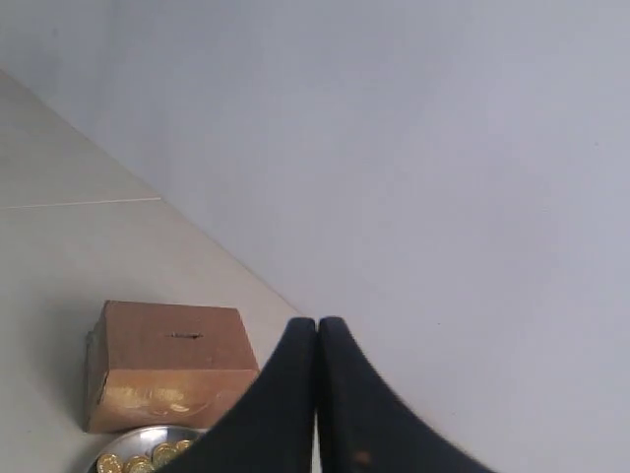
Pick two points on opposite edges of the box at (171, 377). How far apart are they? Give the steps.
Actual size ≈ 15.8 cm
Opposite edges: (171, 304), (171, 424)
Size in pixels = 424 - 304 = 120 px
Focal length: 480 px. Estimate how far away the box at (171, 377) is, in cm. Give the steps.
Depth = focal length × actual size / size in pixels = 480 × 15.8 / 120 = 63.2 cm
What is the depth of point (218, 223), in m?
1.121
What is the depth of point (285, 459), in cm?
6.2
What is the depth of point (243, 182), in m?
1.054
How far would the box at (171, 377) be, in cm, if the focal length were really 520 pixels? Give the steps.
Depth = focal length × actual size / size in pixels = 520 × 15.8 / 120 = 68.5 cm
